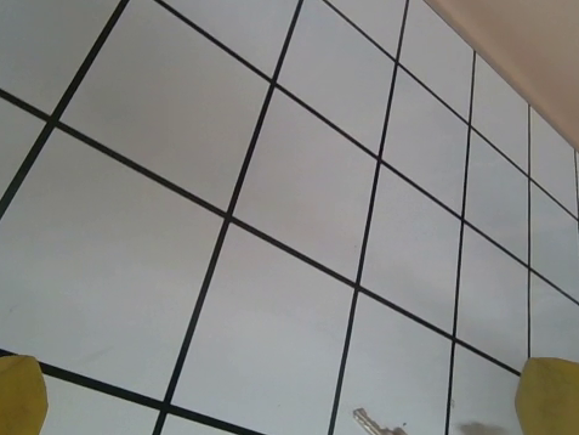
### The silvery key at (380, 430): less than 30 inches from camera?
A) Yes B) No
A

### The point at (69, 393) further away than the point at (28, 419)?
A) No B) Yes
B

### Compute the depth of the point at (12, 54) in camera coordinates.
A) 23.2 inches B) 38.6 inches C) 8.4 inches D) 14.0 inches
C

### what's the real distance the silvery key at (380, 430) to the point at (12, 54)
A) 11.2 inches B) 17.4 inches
A

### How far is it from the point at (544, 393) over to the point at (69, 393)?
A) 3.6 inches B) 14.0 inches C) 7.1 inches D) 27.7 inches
C

